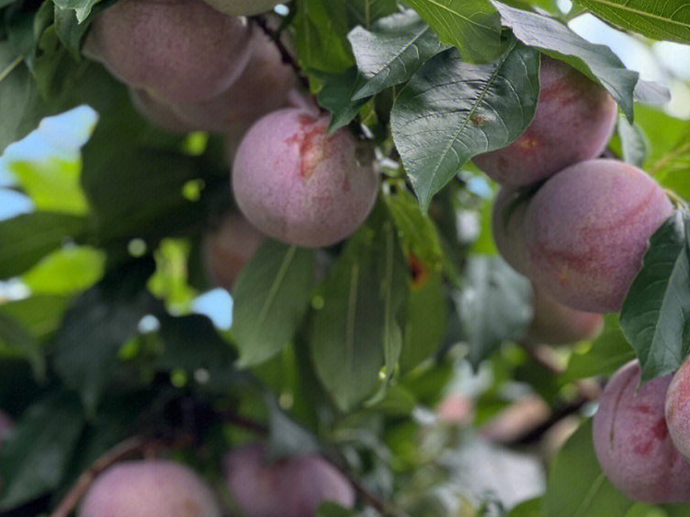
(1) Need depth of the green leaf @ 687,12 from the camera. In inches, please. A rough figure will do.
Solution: Around 24 in.
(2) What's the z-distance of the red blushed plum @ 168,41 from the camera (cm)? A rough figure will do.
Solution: Around 65 cm.
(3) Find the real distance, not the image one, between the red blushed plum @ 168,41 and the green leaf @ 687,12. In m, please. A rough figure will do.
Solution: Around 0.17 m.
